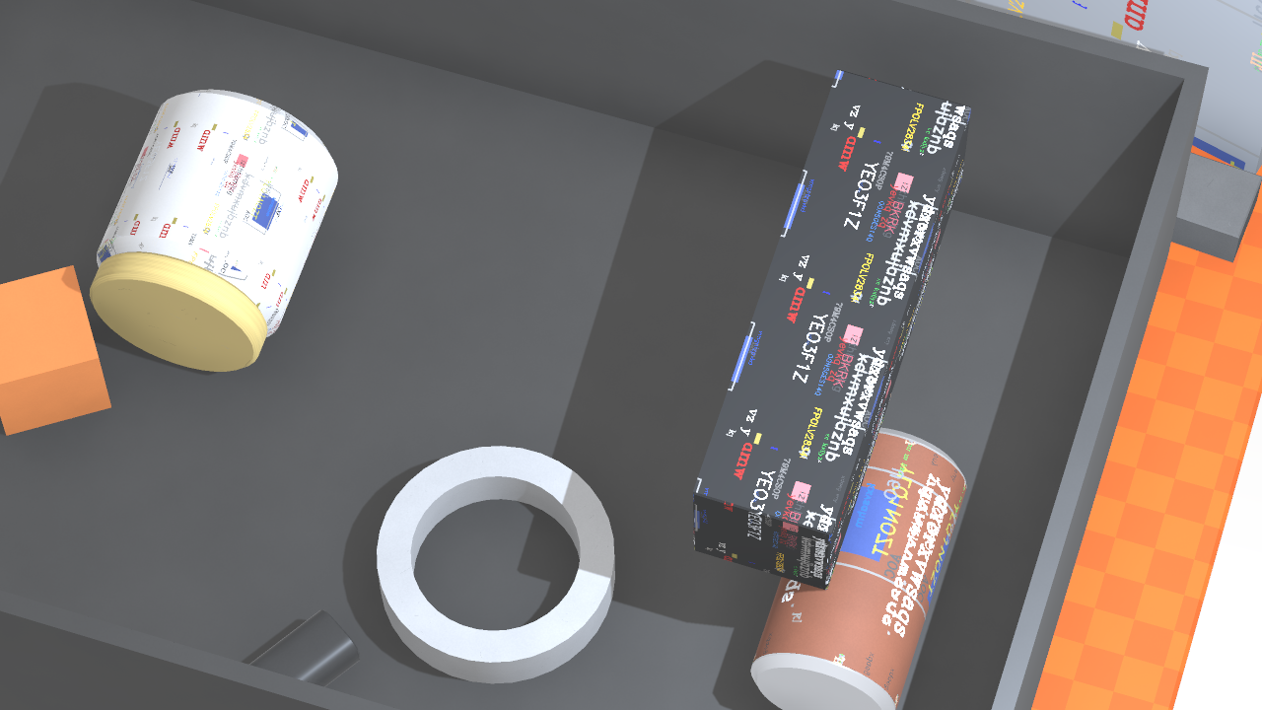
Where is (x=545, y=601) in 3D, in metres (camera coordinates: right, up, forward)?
(-0.038, -0.111, 1.908)

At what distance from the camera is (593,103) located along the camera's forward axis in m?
2.019

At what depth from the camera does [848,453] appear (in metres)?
1.785

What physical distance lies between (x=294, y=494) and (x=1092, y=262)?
389mm

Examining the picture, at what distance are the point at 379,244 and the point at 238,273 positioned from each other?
0.368 feet

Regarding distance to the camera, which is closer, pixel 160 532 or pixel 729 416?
pixel 729 416

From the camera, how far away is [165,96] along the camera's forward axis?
2032 millimetres

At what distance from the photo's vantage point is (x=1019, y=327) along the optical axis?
6.464ft

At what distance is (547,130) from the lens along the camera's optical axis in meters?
2.021

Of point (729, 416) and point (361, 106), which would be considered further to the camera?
point (361, 106)

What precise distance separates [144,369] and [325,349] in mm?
85

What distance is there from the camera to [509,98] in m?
2.030

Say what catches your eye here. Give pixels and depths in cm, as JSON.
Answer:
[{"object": "plug", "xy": [312, 652], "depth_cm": 187.5}, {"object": "block", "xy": [1215, 207], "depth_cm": 197.3}]

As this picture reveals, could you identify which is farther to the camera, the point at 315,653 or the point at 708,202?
the point at 708,202

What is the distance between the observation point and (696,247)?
6.533 ft

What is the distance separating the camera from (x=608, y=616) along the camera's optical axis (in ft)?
6.248

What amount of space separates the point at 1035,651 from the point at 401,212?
417 mm

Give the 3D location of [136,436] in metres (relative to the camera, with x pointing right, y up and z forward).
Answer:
(-0.228, -0.037, 1.948)
